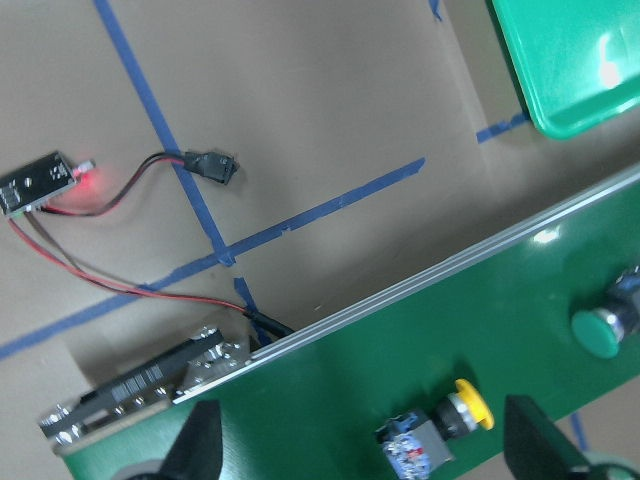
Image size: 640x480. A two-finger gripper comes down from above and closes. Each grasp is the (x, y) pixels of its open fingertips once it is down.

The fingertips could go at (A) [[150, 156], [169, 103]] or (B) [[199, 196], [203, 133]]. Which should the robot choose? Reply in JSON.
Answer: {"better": "B", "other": "misses"}

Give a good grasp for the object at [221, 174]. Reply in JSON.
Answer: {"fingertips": [[197, 190], [213, 137]]}

